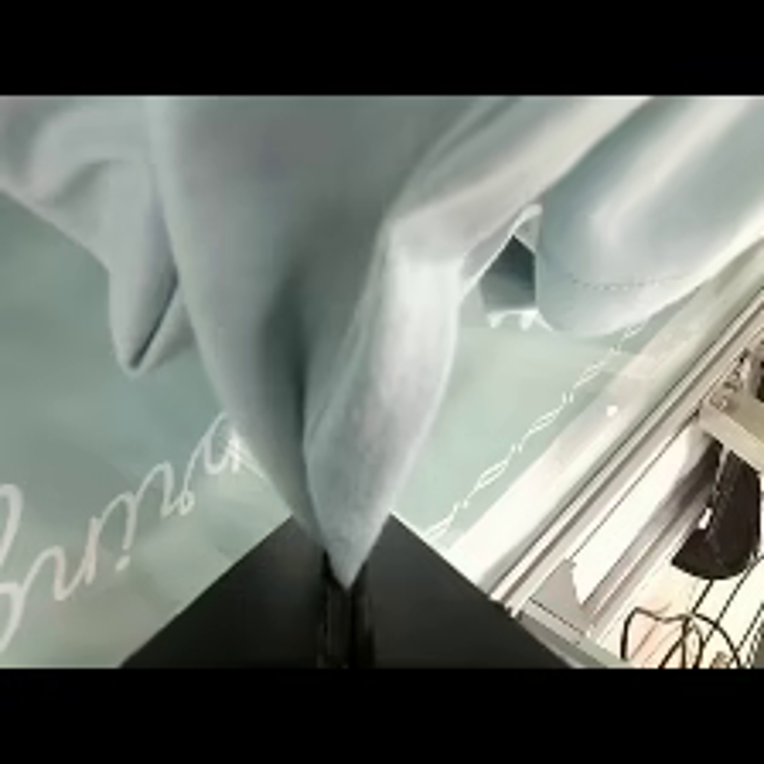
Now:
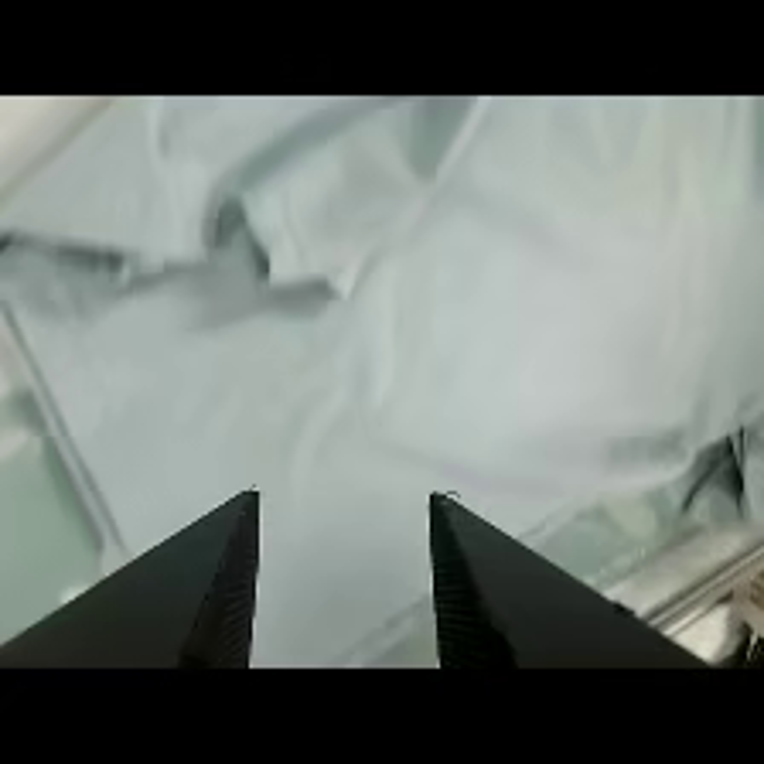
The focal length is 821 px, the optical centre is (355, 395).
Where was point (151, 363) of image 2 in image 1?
out of view
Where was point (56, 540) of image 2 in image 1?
out of view
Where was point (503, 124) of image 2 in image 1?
out of view
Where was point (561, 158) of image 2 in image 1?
out of view
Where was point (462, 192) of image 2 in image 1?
out of view
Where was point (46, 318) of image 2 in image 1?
out of view
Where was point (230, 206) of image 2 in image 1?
out of view
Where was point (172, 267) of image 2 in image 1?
out of view
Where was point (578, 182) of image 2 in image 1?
out of view
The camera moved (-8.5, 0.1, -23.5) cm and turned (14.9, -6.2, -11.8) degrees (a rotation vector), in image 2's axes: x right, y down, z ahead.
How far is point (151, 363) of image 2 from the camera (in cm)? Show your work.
In image 1: out of view, so can't triangulate
Estimated depth ≈ 29.3 cm
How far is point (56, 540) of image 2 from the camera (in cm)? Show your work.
In image 1: out of view, so can't triangulate
Estimated depth ≈ 29.8 cm
